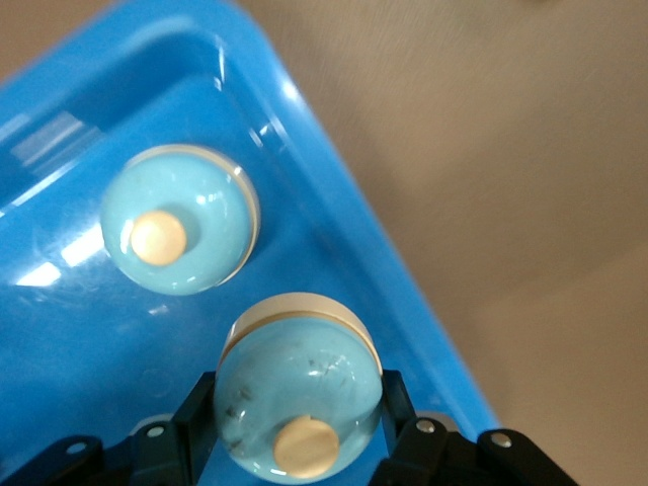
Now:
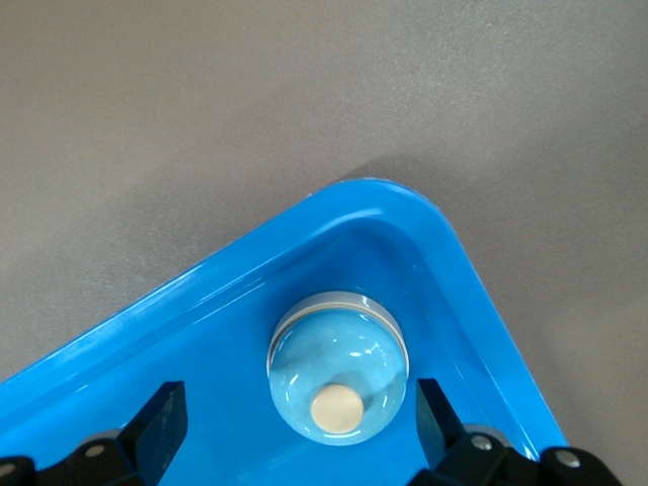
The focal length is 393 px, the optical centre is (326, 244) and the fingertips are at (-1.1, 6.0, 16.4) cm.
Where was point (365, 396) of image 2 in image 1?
[191, 235]
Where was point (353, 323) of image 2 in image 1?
[199, 168]
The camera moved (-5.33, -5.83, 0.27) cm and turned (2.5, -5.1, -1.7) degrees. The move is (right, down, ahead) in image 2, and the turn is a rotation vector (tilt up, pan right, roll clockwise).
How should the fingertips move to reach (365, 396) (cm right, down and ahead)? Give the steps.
In image 1: (191, 235)
Lens distortion: small
Corrected for the turn = (191, 235) rotated by (-2.5, 5.1, 1.7) degrees = (229, 249)
Disparity in y = 249 - 396 = -147 px
Pixels from centre = 249 - 244 = 5 px
Depth = (focal length * move down - pixels from centre * move ahead) / disparity = (393 * (-5.83) - 5 * 0.27) / (-147) = (-2291.19 - 1.35) / (-147) = -2292.54 / (-147) = 15.6 cm
Right of the camera = (x - centre x) * depth / focal length = (365 - 326) * 15.6 / 393 = 1.5 cm
Down from the camera = (y - centre y) * depth / focal length = (396 - 244) * 15.6 / 393 = 6.0 cm
From the fingertips = (right, down, depth) - fingertips = (1.5, 6.0, 15.6) - (-1.1, 6.0, 16.4) = (2.6, 0.0, -0.8) cm
If I closed now, would that point be between the fingertips? maybe
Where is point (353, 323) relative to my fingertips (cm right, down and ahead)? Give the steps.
In image 1: (199, 168)
Lens distortion: small
Corrected for the turn = (199, 168) rotated by (-2.5, 5.1, 1.7) degrees = (239, 184)
Disparity in y = 184 - 323 = -139 px
Pixels from centre = 184 - 244 = -60 px
Depth = (focal length * move down - pixels from centre * move ahead) / disparity = (393 * (-5.83) - (-60) * 0.27) / (-139) = (-2291.19 - (-16.2)) / (-139) = -2274.99 / (-139) = 16.4 cm
Right of the camera = (x - centre x) * depth / focal length = (353 - 326) * 16.4 / 393 = 1.1 cm
Down from the camera = (y - centre y) * depth / focal length = (323 - 244) * 16.4 / 393 = 3.3 cm
From the fingertips = (right, down, depth) - fingertips = (1.1, 3.3, 16.4) - (-1.1, 6.0, 16.4) = (2.2, -2.7, 0.0) cm
If I closed now, would that point be between the fingertips? no
